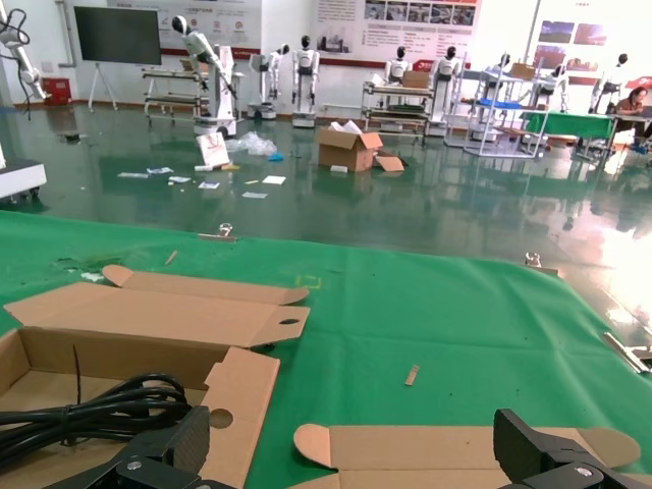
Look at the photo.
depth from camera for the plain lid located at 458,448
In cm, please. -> 35.8
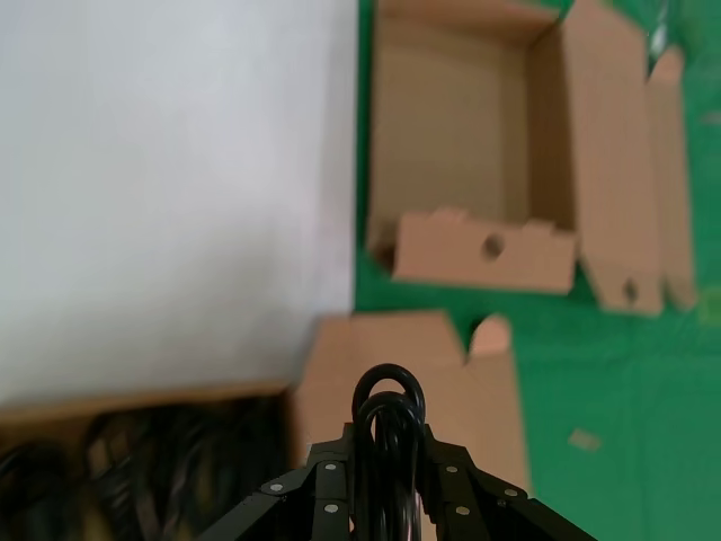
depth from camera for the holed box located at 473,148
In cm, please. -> 43.3
